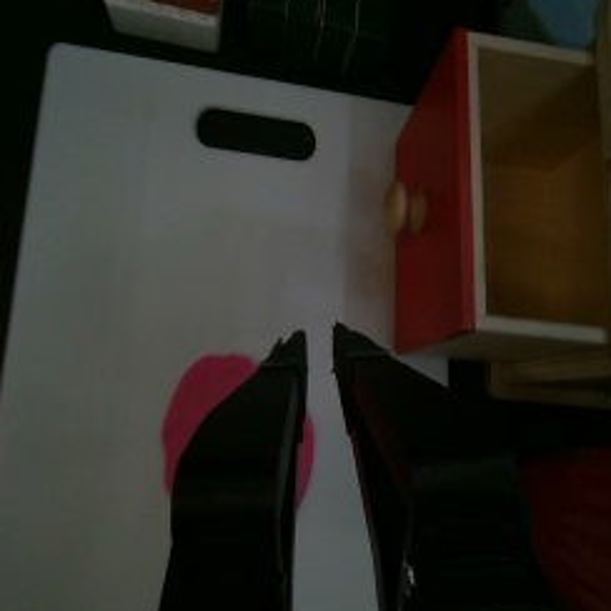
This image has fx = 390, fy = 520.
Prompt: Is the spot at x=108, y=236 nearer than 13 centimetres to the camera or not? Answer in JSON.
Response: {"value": false}

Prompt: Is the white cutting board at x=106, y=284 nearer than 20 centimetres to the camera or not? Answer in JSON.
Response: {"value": false}

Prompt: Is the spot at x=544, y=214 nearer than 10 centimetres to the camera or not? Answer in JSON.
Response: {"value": false}

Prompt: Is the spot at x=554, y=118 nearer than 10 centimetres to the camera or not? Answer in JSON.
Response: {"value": false}

